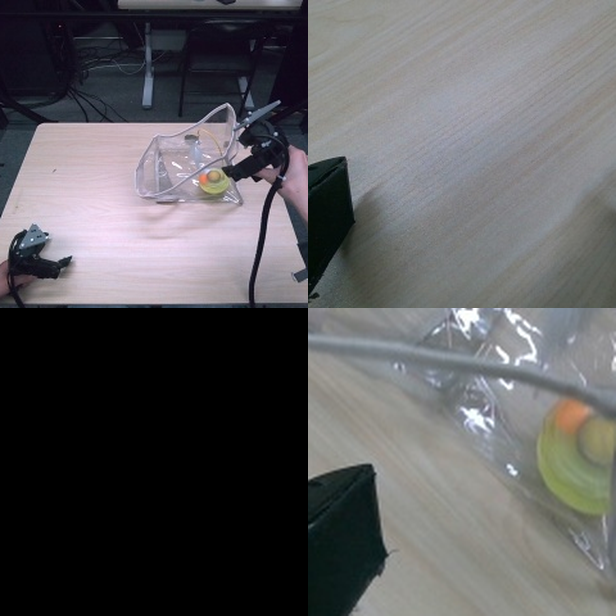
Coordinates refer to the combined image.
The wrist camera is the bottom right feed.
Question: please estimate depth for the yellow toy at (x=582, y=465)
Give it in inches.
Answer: 13.2

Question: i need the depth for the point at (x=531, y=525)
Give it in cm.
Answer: 33.1

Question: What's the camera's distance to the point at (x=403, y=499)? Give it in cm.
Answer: 34.0

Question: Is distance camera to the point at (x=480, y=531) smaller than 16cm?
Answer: No.

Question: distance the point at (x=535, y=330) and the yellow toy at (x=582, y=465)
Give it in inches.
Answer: 4.6

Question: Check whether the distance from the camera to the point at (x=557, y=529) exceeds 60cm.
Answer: No.

